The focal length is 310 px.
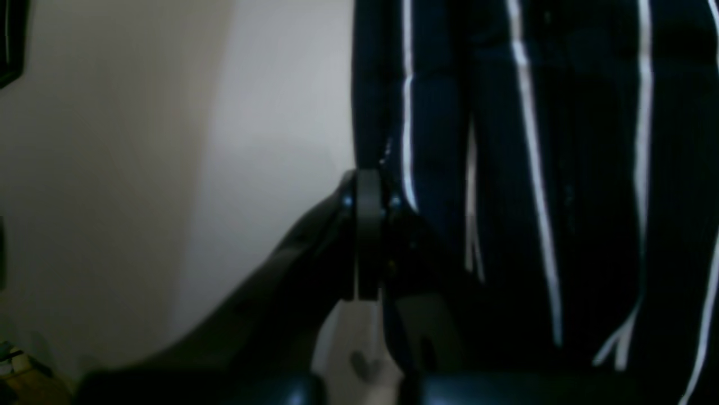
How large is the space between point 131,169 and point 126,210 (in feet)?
0.10

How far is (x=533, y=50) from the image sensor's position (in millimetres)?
113

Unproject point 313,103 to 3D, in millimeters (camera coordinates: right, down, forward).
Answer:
(-25, -50, 148)

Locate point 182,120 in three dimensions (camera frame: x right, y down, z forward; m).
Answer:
(-0.115, -0.054, 0.191)

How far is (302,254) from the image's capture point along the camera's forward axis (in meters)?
0.07

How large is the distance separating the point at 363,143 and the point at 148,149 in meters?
0.17

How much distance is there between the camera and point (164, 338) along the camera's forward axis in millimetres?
219

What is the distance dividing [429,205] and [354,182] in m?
0.04

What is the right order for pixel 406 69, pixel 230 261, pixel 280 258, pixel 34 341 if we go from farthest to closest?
pixel 34 341 → pixel 230 261 → pixel 406 69 → pixel 280 258

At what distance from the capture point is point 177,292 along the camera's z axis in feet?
0.68

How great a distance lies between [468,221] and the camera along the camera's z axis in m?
0.13

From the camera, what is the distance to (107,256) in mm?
244

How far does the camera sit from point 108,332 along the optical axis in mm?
253

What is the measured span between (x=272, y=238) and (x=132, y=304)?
159 millimetres

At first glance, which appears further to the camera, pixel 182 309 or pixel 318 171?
pixel 182 309

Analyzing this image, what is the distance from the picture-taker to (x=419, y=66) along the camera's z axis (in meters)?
0.13

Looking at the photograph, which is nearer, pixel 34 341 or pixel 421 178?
pixel 421 178

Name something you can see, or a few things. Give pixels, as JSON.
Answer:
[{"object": "t-shirt", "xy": [561, 140]}]
